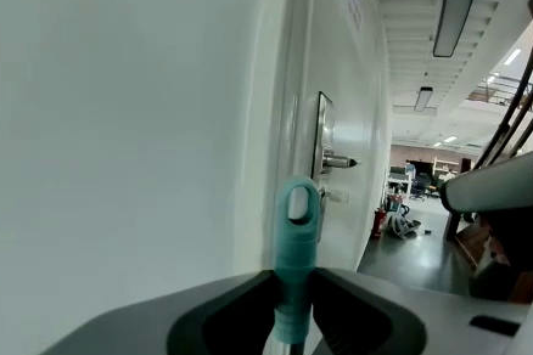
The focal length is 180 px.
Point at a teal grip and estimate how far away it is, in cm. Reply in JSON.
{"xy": [297, 237], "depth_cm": 9.8}
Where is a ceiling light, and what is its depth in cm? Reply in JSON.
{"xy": [424, 95], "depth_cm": 249.2}
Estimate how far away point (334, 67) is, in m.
0.37
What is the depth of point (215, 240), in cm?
17.3
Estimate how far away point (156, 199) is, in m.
0.13
